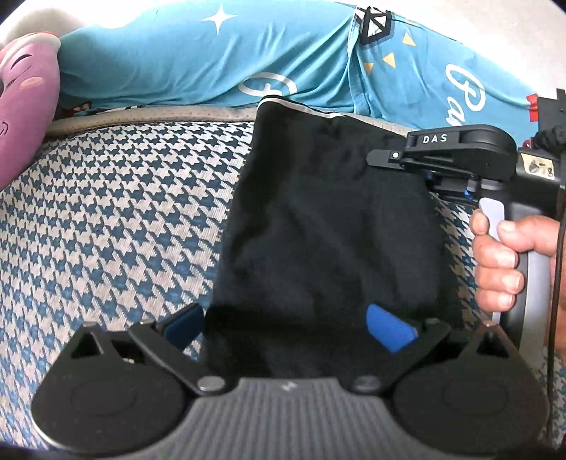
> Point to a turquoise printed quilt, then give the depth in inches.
<212, 60>, 11.0 inches
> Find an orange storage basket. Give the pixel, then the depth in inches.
This photo doesn't show any orange storage basket.
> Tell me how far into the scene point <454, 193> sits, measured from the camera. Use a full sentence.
The estimated depth of point <454, 193> from the camera is 7.9 inches.
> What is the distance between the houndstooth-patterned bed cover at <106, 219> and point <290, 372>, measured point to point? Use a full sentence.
The real-world distance between the houndstooth-patterned bed cover at <106, 219> and point <290, 372> is approximately 8.0 inches.
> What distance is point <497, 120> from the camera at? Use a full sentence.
The distance from the camera to point <497, 120> is 11.4 inches.
